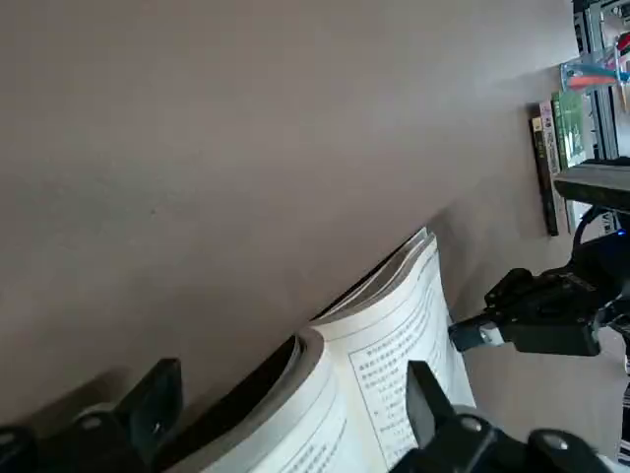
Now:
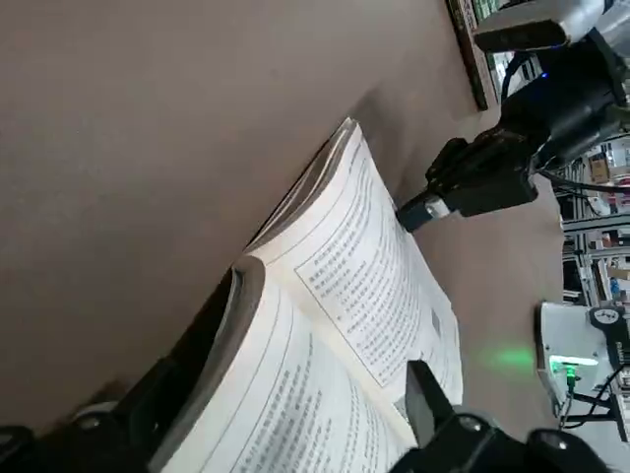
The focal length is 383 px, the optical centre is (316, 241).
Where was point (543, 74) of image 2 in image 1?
[620, 232]
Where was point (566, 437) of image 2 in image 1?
on the gripper
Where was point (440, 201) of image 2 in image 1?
[495, 329]
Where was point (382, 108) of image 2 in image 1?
[454, 225]
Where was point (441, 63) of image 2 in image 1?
[517, 187]
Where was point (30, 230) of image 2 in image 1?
[152, 294]
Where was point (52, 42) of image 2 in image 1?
[208, 150]
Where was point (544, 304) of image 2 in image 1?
hidden
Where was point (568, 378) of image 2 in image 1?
out of view
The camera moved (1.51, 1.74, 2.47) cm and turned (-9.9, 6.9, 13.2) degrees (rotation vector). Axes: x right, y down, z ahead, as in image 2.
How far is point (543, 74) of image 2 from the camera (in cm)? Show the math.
In image 1: (620, 232)
Lens distortion: small
Without the rotation = (620, 232) rotated by (9.9, -6.9, -13.2) degrees = (543, 107)
Disparity in y = 107 − 74 = 33 px
Pixels from centre = 107 − 241 = -134 px
Depth = (focal length × move down − pixels from centre × move ahead) / disparity = (383 × 1.74 − (-134) × 2.47) / 33 = (666.42 − (-330.98)) / 33 = 997.4 / 33 = 30.2 cm
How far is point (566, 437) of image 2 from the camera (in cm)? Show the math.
In image 1: it moves with the camera, so can't triangulate
Depth by eye ≈ 8.9 cm
